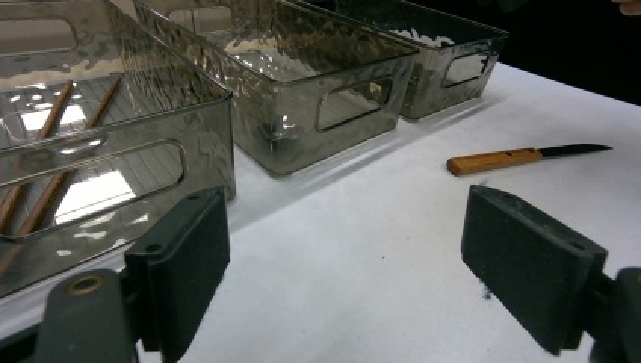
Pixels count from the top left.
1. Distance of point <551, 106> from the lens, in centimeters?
Approximately 42.0cm.
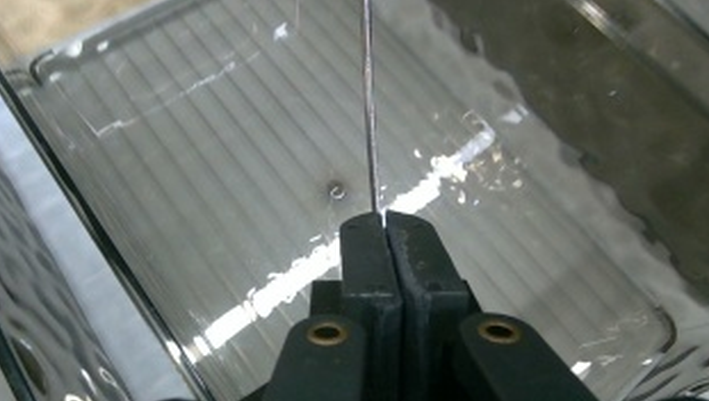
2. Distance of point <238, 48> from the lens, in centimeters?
Approximately 23.0cm.
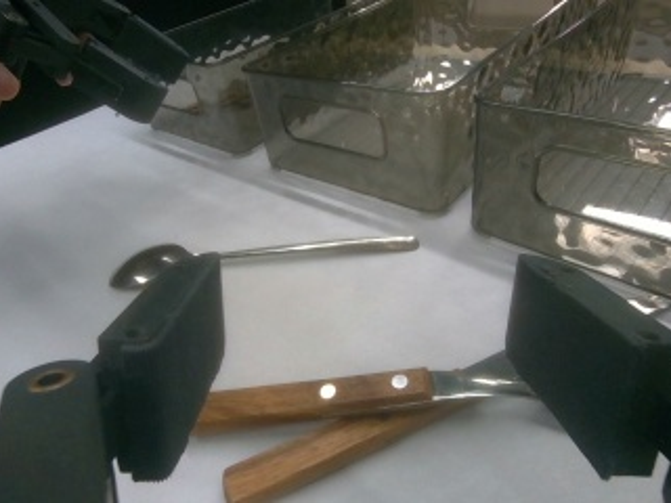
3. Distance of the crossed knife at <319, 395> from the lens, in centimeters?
Approximately 16.9cm.
